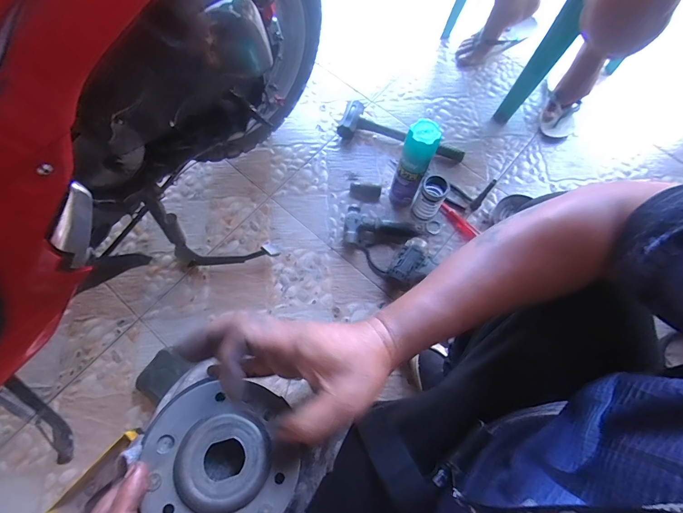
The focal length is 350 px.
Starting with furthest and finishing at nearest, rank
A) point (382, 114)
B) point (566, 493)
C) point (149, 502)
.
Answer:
point (382, 114)
point (566, 493)
point (149, 502)

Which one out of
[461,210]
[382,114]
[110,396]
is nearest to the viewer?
[110,396]

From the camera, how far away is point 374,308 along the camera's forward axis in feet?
2.583

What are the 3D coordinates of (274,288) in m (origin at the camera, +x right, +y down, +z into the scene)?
(-0.152, 0.074, 0.796)

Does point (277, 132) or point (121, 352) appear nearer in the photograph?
point (121, 352)

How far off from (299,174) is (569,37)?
0.638 meters

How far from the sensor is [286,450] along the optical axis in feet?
0.877

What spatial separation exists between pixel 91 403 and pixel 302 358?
70.0cm

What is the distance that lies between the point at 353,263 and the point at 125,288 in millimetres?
521

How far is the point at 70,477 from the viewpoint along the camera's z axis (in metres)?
0.659

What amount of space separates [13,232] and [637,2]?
0.927m

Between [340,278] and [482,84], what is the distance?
0.750m

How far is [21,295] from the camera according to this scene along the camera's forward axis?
41.3cm

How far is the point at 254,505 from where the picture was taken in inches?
9.60

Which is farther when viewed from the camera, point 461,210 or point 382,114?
point 382,114

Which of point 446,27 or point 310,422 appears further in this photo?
point 446,27

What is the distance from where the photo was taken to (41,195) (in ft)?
1.155

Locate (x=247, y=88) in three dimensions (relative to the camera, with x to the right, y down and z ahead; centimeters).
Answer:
(-16.9, -30.2, 63.1)

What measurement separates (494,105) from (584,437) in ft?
3.269

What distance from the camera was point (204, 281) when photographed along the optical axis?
79.7cm

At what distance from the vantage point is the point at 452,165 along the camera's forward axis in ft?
3.014

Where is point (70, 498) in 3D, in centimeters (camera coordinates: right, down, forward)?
(-48.4, 43.2, 62.5)

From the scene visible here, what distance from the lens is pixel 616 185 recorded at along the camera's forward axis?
29.7cm
